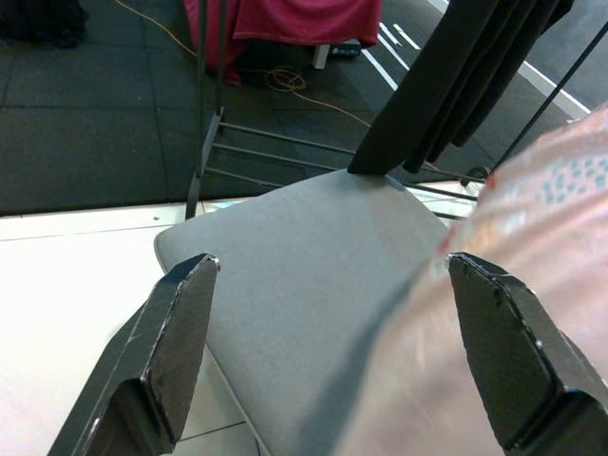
Q1. What's the camera depth reading for the surface at (73,261)?
A1. 101.0cm

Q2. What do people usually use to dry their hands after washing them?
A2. A towel

Q3. How far off is the surface at (291,320) from whoever took this picture?
A3. 61.0cm

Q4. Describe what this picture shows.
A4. A gripper's two black fingers are reaching over a flat grey surface, with a blurry pale pink patterned item on the right and a dark floor beyond.

Q5. Could you estimate how far the grey seat at (313,286) is from the camera?
A5. 66.1cm

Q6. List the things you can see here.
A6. I can see two gripper fingers, a flat grey surface, a pale pink patterned item, hanging black cloth, dark red cloth, thin metal bars and an orange cable.

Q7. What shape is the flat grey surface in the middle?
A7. It is roughly a square with rounded corners.

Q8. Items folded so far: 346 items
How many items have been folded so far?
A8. 346 items

Q9. I want to know how far the grey seat at (313,286) is from the surface at (509,75).
A9. 56.1cm

